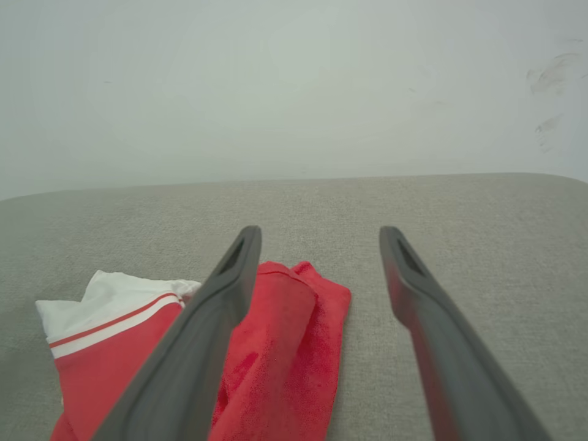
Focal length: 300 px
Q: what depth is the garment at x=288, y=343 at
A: 166 mm
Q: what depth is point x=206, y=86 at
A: 586 mm
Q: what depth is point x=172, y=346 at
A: 65 mm
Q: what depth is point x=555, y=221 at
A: 316 mm
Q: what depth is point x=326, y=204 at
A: 397 mm
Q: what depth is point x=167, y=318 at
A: 208 mm
